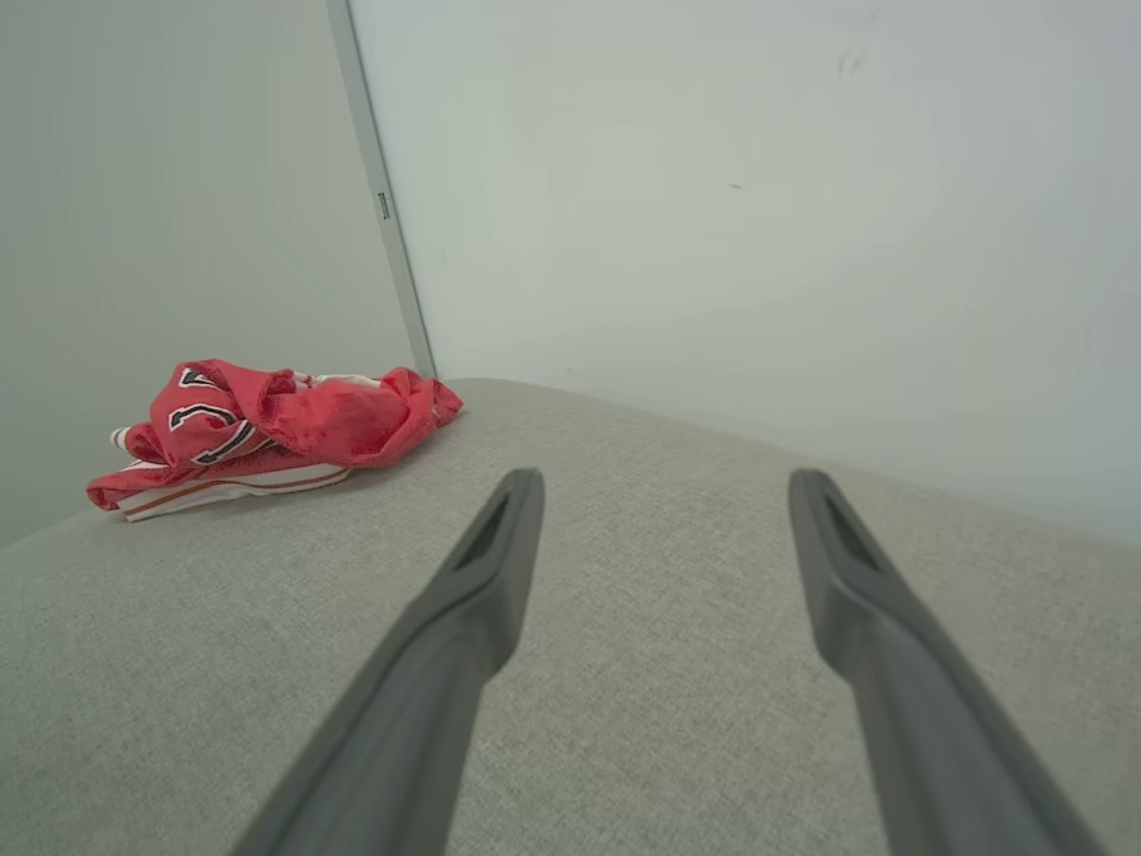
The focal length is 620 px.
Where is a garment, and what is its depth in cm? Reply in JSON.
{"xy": [269, 425], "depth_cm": 37.4}
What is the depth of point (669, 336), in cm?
70.1
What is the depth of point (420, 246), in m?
0.94
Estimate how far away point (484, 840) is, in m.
0.19
